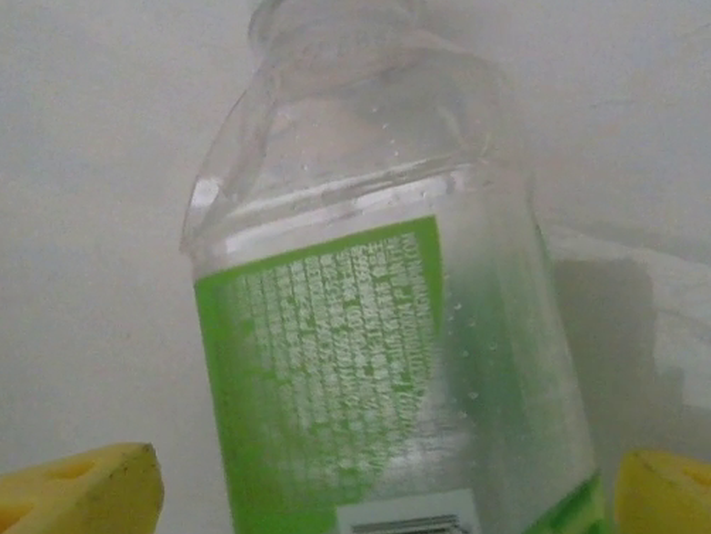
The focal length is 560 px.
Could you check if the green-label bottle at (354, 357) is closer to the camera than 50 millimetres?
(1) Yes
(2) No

(2) No

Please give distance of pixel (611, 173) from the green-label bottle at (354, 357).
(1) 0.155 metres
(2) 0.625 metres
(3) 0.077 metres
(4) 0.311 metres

(3) 0.077 metres

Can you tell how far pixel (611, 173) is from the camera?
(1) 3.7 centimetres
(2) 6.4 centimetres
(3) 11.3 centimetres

(3) 11.3 centimetres

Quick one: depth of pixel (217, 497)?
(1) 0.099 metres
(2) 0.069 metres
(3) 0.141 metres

(3) 0.141 metres

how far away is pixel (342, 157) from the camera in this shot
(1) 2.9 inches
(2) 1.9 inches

(1) 2.9 inches

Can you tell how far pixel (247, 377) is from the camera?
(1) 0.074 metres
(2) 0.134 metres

(1) 0.074 metres

